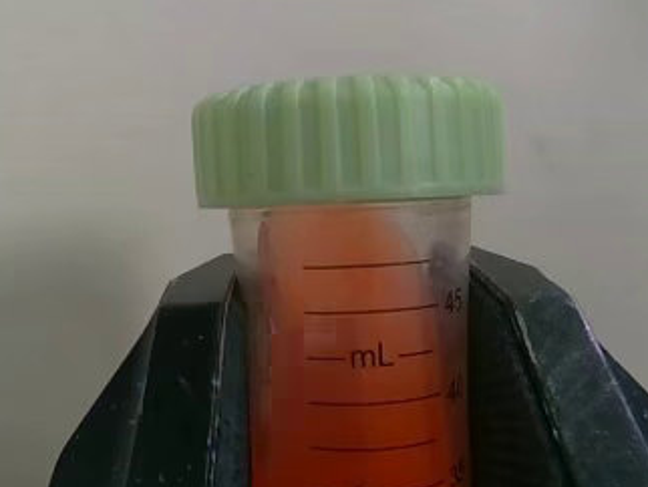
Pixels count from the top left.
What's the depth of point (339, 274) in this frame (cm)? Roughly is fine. 8 centimeters.
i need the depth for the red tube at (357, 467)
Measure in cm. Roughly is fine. 8 centimeters.
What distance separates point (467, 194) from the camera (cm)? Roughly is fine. 8 centimeters.
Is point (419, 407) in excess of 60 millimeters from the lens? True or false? True.
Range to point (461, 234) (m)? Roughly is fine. 0.09 meters.
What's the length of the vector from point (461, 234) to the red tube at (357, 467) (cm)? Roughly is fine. 3 centimeters.
